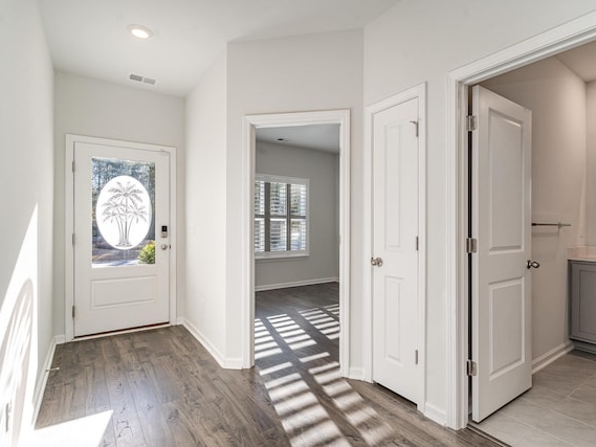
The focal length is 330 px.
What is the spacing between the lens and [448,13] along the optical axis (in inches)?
78.4

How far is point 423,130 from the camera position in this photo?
84.5 inches

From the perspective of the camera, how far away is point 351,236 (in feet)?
8.85

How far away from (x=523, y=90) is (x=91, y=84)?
429 cm

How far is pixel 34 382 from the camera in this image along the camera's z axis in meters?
2.28

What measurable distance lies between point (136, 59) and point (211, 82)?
72 cm

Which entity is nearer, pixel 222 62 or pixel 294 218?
pixel 222 62

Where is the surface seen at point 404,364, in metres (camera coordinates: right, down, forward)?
(0.75, 0.99, 2.30)

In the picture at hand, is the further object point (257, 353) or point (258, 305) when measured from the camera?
point (258, 305)

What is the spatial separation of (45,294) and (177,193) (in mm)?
1737

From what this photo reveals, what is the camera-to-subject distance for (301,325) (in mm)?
4131

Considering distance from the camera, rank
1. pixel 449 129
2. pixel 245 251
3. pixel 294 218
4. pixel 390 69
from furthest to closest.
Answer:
pixel 294 218
pixel 245 251
pixel 390 69
pixel 449 129

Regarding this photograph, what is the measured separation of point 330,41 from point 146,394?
3.10 m

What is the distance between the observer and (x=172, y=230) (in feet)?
13.7

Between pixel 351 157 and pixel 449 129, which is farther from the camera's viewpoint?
pixel 351 157

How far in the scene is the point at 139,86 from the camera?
155 inches

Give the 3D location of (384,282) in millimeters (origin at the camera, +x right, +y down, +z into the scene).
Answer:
(654, 440, 2470)

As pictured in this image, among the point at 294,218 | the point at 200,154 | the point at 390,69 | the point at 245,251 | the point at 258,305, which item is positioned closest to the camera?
the point at 390,69

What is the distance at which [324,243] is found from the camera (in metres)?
7.10

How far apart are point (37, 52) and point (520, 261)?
146 inches

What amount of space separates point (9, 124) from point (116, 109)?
2.54m

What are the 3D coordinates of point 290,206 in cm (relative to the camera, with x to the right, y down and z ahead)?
(-14, -33, 667)

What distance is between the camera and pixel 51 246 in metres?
3.41
